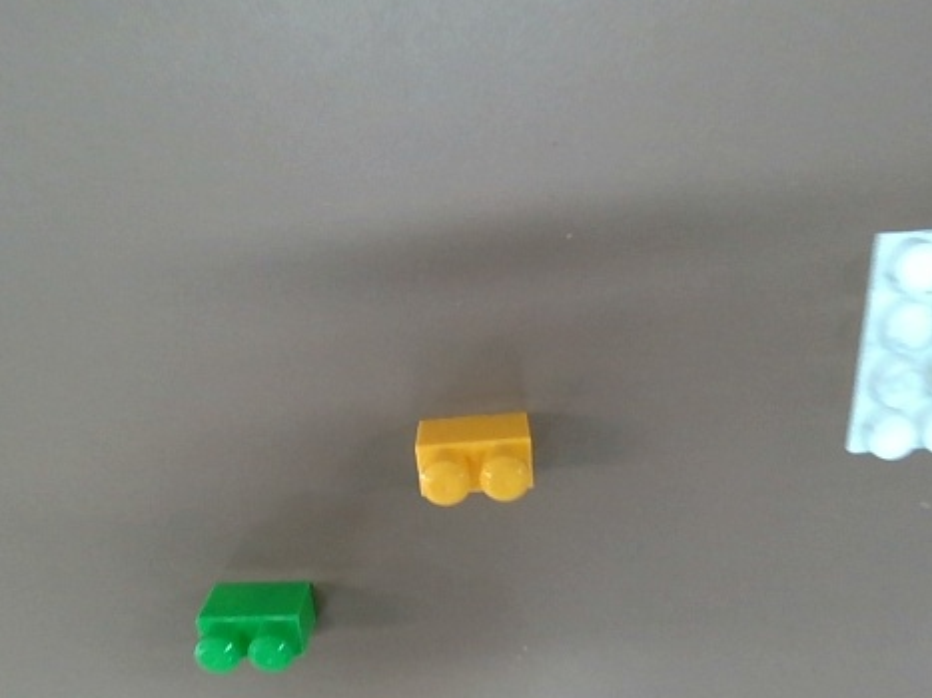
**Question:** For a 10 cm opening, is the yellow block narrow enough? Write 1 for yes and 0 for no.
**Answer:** 1

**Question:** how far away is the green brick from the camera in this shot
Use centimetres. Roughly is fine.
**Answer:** 46 cm

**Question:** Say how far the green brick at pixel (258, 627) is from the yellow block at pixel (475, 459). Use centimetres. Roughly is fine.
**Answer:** 17 cm

